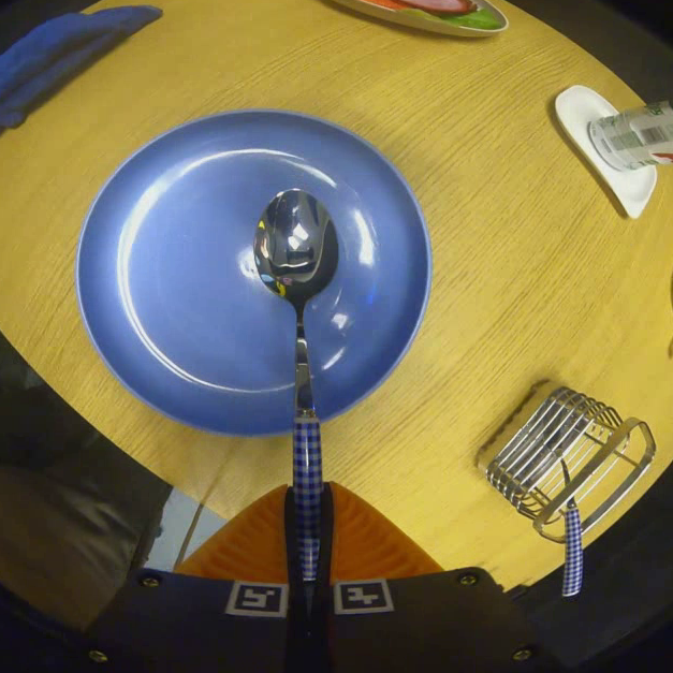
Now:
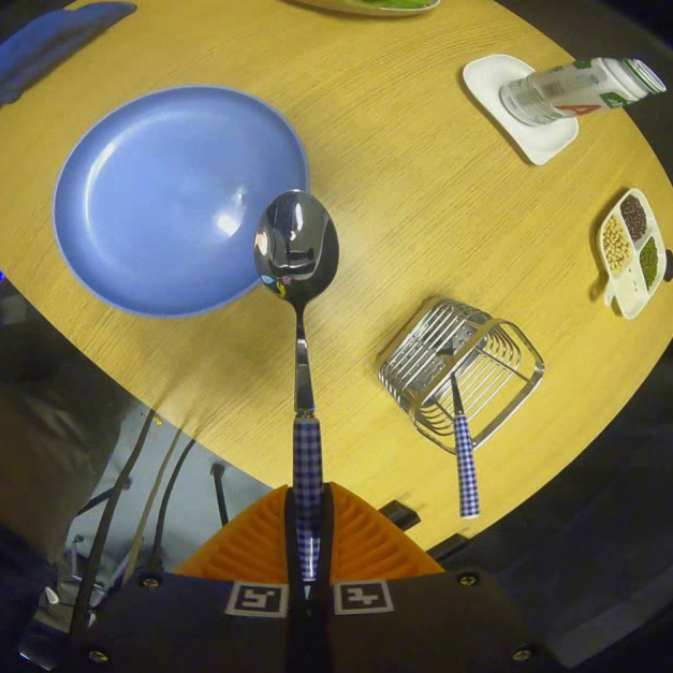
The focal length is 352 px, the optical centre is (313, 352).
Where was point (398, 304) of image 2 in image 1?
[507, 394]
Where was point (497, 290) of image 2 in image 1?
[596, 364]
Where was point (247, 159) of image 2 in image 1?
[340, 218]
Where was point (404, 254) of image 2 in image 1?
[517, 337]
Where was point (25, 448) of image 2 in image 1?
[66, 546]
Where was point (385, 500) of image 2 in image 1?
hidden
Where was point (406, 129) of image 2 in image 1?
[513, 181]
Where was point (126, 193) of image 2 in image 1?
[175, 260]
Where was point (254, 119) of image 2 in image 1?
[347, 163]
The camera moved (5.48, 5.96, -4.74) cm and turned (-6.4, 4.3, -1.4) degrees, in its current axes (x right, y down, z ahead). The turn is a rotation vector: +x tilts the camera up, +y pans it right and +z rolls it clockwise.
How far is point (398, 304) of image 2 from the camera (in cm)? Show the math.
Match in image 1: (507, 394)
Lens distortion: too large to triangulate
Estimated depth ≈ 29.8 cm
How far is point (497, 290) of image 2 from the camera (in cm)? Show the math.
Match in image 1: (596, 364)
Lens distortion: too large to triangulate
Estimated depth ≈ 30.2 cm
